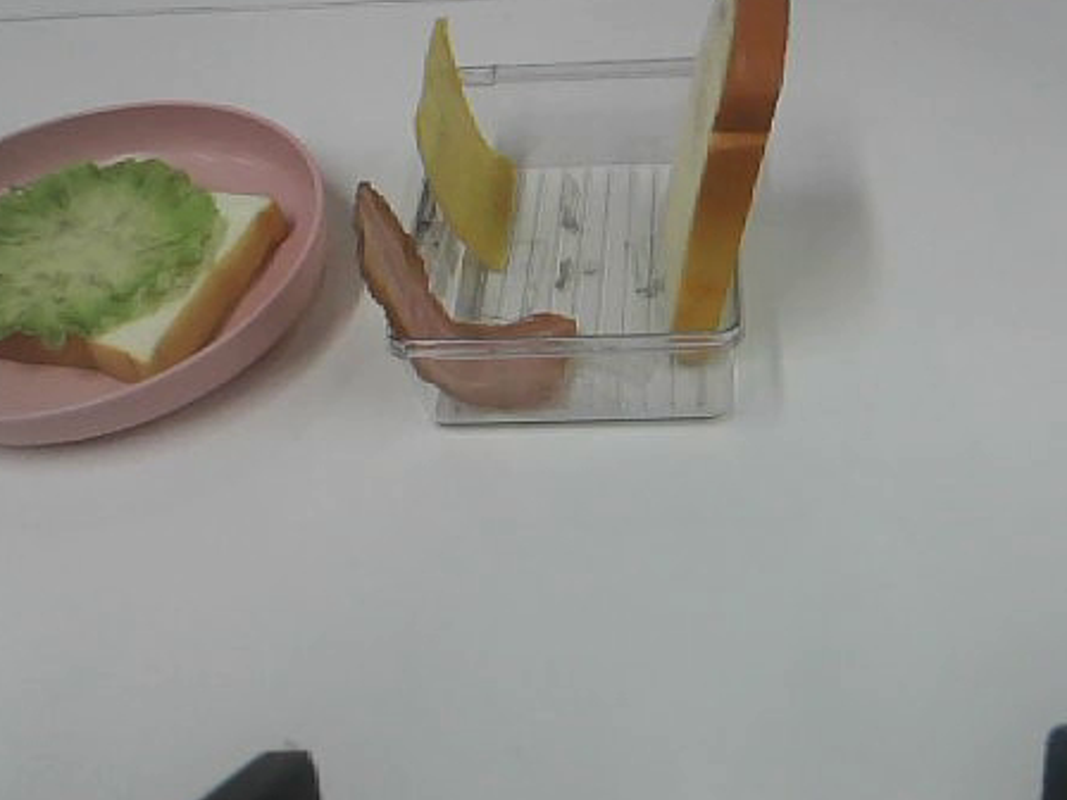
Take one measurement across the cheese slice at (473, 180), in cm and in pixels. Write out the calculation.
Physical span ≈ 8.5 cm
Edges: (424, 74), (508, 255)
Span in pixels = sqrt((508 - 424)^2 + (255 - 74)^2) = 200 px
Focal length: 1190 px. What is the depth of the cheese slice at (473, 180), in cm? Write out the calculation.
Distance = focal length * physical span / span in pixels = 1190 * 8.5 / 200 = 50.6 cm
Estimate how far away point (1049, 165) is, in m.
0.563
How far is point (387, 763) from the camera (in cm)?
38.5
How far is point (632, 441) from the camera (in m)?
0.468
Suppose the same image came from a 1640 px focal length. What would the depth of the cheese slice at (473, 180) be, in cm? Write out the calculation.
Distance = focal length * physical span / span in pixels = 1640 * 8.5 / 200 = 69.7 cm
